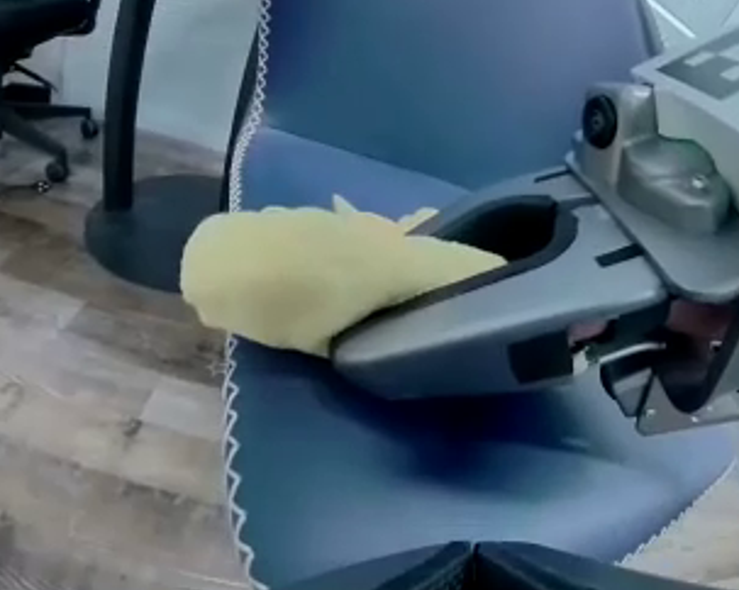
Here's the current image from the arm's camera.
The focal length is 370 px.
How far is the surface at (x=201, y=481) from where the picture was taken? -> ~469 millimeters
What depth would a depth sensor at the camera report for the surface at (x=676, y=186)? -> ~91 millimeters
Compute the depth of the surface at (x=245, y=52) in camera coordinates. -> ~1174 millimeters
Which is the more faraway one, the surface at (x=486, y=566) or the surface at (x=681, y=164)? -> the surface at (x=681, y=164)
What's the distance from my viewpoint to the surface at (x=367, y=237)? -> ~131 millimeters
Camera distance of the surface at (x=352, y=286)? -> ~128 millimeters
